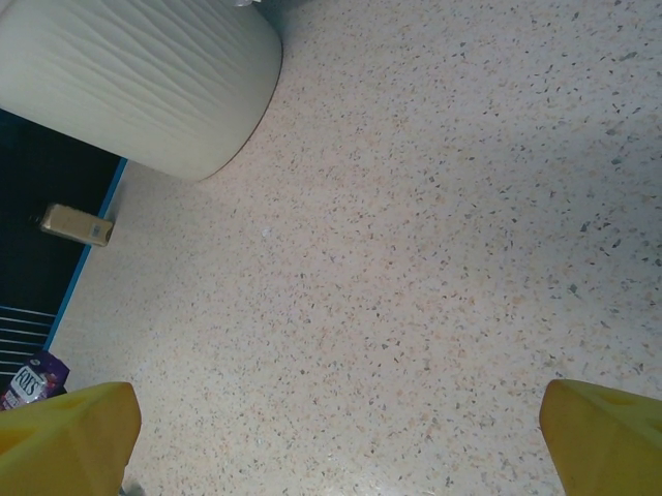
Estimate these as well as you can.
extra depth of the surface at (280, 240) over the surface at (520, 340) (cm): 15
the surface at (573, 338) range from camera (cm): 19
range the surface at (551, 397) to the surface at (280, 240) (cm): 28
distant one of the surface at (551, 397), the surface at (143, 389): surface at (143, 389)
